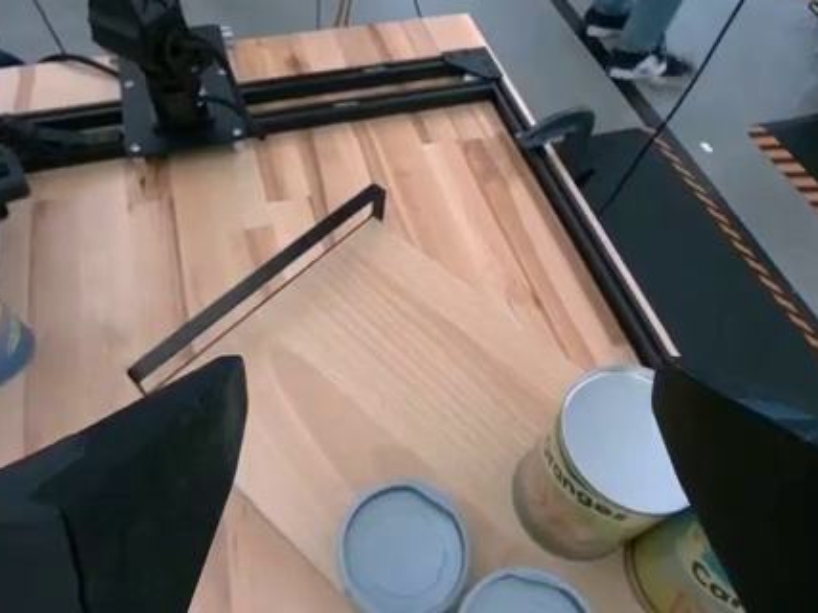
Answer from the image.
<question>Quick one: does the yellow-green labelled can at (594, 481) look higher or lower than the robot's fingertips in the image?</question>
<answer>lower</answer>
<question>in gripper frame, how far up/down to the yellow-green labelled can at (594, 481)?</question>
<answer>down: 4.6 inches</answer>
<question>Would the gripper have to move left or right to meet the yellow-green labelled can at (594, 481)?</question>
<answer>right</answer>
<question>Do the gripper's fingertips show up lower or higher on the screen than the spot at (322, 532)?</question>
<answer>higher</answer>
